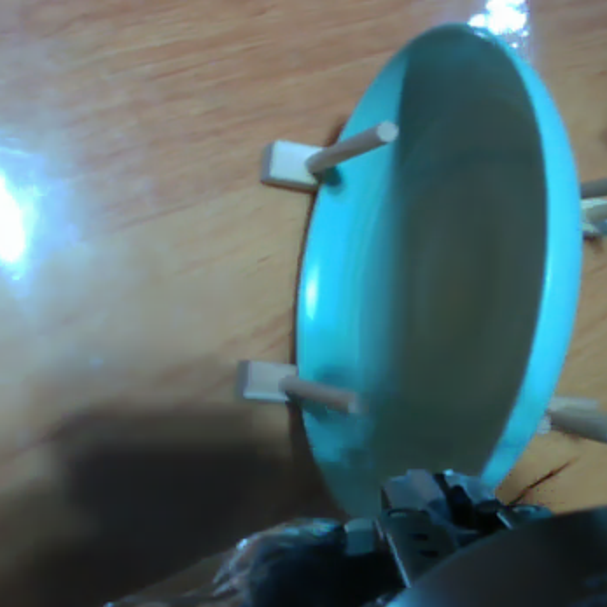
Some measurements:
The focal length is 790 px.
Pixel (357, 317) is 2 in above the table.
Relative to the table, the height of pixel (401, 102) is 4 in.
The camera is 15 in above the table.
